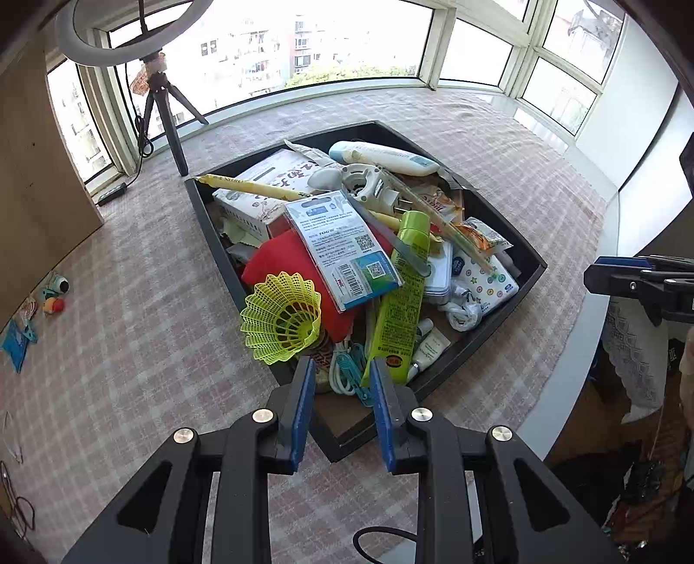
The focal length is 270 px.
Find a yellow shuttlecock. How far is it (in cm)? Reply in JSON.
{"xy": [282, 323], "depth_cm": 19.6}
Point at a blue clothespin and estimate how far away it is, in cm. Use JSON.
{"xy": [356, 375], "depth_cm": 20.0}
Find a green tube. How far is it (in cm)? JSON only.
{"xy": [404, 304], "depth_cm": 21.2}
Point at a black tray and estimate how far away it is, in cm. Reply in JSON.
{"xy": [221, 265], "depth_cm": 21.9}
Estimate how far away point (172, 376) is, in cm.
21.1
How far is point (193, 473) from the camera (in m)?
0.052
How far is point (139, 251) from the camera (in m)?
0.272
